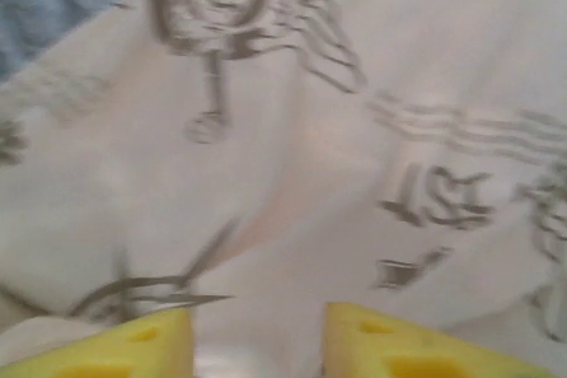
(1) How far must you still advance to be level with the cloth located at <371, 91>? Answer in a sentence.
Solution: Along where the gripper points, the separation between its tips and the cloth located at <371, 91> is 5.7 in.
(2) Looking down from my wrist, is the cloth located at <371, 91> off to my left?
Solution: no
